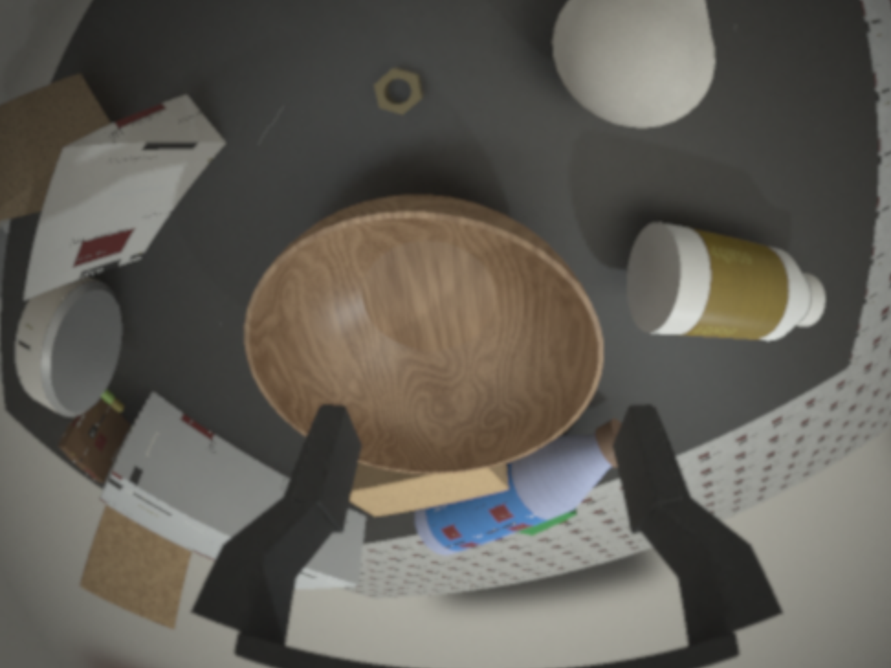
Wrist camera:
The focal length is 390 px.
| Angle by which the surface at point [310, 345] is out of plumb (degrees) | 38 |
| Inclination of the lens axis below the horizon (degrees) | 49 |
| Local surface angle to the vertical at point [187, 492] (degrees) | 0 |
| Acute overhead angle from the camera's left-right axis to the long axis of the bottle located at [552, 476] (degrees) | 48 |
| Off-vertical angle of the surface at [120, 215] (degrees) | 24 |
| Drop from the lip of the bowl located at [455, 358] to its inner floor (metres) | 0.055 |
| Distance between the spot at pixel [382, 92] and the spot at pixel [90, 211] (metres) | 0.128 |
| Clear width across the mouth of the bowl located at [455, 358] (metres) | 0.139 |
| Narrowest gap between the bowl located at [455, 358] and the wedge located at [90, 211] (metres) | 0.066 |
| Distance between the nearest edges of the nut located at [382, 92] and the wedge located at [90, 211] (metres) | 0.074 |
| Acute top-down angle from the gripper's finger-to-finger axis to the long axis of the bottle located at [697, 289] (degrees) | 6 |
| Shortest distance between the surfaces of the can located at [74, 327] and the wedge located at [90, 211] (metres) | 0.021 |
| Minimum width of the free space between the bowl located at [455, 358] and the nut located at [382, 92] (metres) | 0.034 |
